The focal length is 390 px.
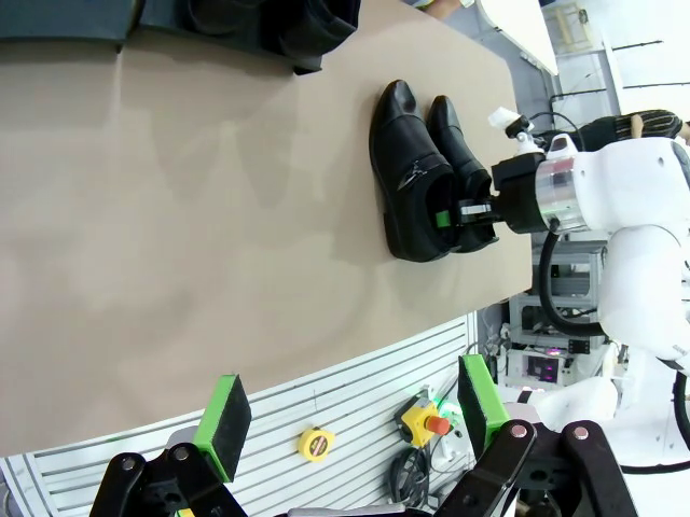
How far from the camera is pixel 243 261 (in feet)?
1.392

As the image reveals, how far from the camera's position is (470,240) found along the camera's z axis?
601 mm

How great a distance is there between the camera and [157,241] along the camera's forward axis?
359 millimetres

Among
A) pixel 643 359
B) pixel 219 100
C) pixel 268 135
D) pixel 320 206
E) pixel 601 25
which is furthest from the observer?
pixel 601 25

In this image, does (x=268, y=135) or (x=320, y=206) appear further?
(x=320, y=206)

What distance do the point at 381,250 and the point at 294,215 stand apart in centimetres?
15.3

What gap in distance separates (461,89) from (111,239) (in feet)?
2.244

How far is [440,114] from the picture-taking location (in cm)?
61.7

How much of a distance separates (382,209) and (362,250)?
0.237 feet

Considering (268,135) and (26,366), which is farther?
(268,135)

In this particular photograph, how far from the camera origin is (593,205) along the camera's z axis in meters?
0.345

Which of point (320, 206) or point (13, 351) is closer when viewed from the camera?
point (13, 351)

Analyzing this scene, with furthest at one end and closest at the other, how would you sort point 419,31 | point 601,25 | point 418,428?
1. point 601,25
2. point 418,428
3. point 419,31

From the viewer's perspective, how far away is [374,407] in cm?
75.5

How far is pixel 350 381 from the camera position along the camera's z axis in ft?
2.341

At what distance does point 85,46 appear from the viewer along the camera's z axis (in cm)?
28.9

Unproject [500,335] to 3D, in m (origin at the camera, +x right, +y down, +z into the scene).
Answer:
(1.097, 0.504, 2.629)

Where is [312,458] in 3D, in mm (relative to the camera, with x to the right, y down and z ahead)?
(-61, 337, 625)

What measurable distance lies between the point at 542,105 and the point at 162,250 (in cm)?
395.1

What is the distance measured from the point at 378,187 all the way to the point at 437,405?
561 millimetres

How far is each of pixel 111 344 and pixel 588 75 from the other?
4064mm

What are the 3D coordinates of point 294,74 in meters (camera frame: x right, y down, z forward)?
(-0.067, -0.244, 0.461)

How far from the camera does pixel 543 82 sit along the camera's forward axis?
11.109 ft
